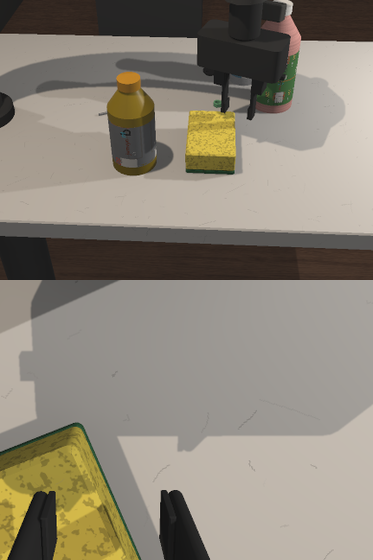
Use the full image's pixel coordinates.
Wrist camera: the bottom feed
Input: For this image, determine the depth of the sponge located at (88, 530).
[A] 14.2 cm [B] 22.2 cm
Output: A
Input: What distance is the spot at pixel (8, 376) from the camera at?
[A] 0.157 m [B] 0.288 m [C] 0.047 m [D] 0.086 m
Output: A
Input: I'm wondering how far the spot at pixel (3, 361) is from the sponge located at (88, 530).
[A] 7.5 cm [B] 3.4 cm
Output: A
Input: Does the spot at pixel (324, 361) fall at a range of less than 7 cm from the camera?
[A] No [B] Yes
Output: A
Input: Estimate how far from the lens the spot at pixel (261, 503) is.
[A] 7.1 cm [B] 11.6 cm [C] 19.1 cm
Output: C
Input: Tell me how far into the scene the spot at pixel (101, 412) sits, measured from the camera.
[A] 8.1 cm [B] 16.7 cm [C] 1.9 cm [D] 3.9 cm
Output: B
